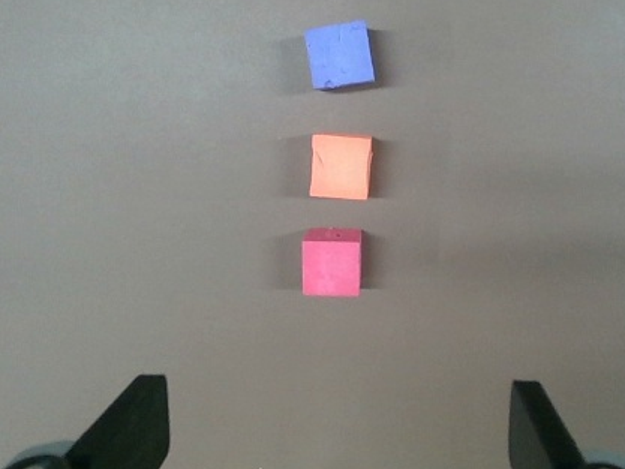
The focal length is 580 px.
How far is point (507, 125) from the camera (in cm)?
64.1
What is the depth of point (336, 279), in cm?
61.2
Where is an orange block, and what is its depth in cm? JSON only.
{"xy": [340, 167], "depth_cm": 59.7}
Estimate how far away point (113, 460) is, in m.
0.12
